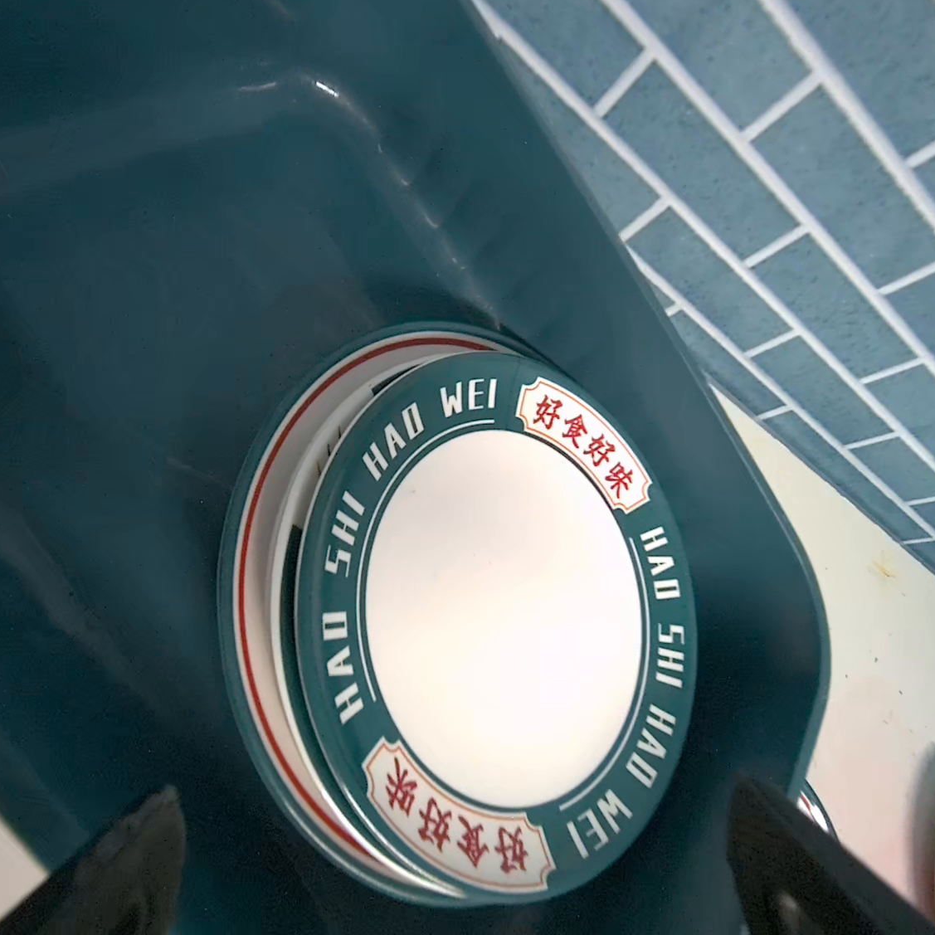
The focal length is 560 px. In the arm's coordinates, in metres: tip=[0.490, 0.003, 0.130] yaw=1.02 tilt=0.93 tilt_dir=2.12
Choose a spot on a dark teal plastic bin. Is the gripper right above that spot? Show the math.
Dark teal plastic bin: at (61, 182)
Where the gripper would land: (300, 760)
Offset right in the picture ~ -0.088 m
Offset up in the picture ~ 0.172 m
Picture right, in the arm's axes = (cos(yaw), sin(yaw)) = (cos(1.02), sin(1.02)) = (0.523, 0.852)
Picture up, in the arm's axes = (-sin(yaw), cos(yaw)) = (-0.852, 0.523)
Move = offset right * picture right + offset up * picture up = -0.088 * (0.523, 0.852) + 0.172 * (-0.852, 0.523) = (-0.193, 0.015) m
New position = tip + move = (0.490, 0.003) + (-0.193, 0.015) = (0.297, 0.018) m
Length of the move = sqrt((-0.193)**2 + 0.015**2) = 0.194 m
Lined up (within 0.02 m)? 0.194 >= 0.02, so no
